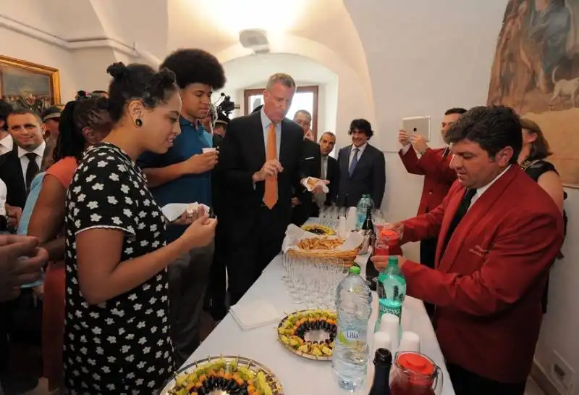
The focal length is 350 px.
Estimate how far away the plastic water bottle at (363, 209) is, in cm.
264.1
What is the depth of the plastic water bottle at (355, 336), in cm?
106.1
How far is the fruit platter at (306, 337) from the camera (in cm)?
126.4
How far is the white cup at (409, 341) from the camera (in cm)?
108.1
